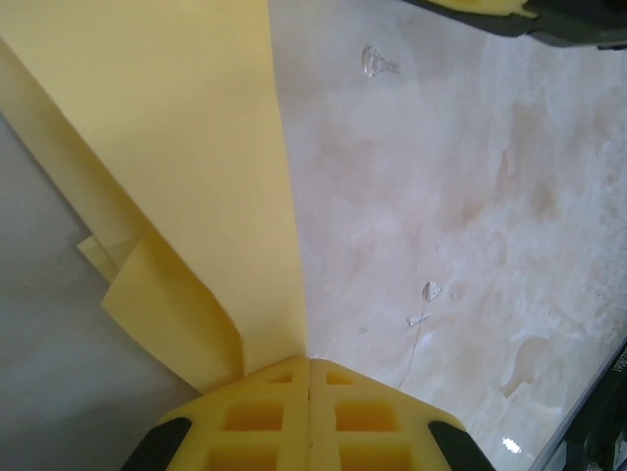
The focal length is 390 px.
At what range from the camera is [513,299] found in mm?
166

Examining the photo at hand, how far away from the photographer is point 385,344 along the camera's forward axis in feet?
0.377

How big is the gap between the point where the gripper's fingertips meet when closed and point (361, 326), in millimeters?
22

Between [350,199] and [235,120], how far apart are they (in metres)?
0.037

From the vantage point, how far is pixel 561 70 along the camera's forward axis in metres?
0.160

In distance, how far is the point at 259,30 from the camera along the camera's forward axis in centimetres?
7.1

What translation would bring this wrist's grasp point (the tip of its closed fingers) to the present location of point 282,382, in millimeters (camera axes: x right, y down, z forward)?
(-6, -5, -14)

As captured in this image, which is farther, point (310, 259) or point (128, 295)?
point (310, 259)

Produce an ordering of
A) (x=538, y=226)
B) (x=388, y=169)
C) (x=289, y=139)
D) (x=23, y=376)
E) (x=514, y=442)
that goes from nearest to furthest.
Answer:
(x=23, y=376) < (x=289, y=139) < (x=388, y=169) < (x=538, y=226) < (x=514, y=442)

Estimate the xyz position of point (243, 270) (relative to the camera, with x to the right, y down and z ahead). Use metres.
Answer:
(-0.013, 0.006, 0.077)

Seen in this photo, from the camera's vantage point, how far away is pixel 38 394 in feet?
0.203

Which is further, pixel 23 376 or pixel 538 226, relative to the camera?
pixel 538 226

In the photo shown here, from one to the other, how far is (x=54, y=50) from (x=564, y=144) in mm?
194

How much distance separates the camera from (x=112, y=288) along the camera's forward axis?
0.065 m

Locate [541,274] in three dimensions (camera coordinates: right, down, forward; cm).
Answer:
(11.0, 1.7, 18.0)

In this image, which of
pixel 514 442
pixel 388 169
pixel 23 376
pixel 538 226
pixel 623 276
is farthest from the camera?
pixel 623 276

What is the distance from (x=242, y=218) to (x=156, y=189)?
0.017m

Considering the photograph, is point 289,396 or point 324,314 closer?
point 289,396

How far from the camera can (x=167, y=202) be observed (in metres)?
0.066

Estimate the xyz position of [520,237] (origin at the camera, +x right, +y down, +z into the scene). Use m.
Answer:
(0.089, 0.000, 0.160)

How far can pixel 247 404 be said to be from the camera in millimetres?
71

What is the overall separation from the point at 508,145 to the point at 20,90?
0.146 meters

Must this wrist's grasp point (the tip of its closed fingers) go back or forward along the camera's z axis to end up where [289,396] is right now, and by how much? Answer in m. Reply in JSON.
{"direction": "back", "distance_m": 0.022}

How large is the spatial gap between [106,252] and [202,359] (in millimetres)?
28

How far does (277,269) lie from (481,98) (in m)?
0.094

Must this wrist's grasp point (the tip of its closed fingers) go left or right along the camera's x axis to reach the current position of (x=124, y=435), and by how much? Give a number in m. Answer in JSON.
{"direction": "left", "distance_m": 0.035}

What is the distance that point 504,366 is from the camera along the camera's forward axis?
0.170 meters
